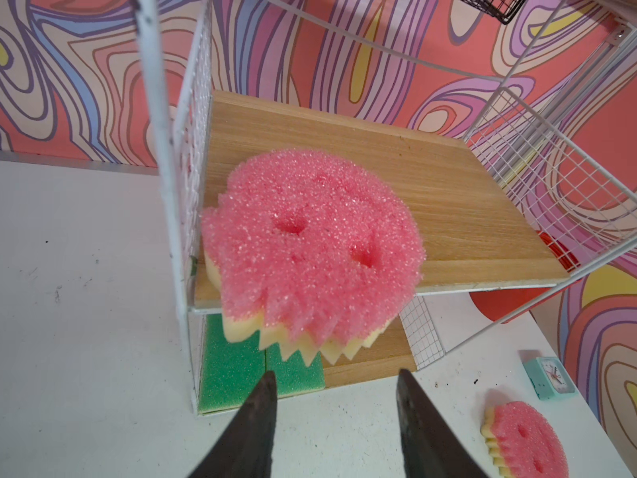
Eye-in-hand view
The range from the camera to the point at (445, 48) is 45.0 cm.
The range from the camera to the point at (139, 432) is 28.3 cm.
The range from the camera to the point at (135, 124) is 45.6 cm.
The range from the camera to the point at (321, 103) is 49.5 cm.
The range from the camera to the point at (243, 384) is 30.3 cm.
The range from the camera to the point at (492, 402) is 40.3 cm.
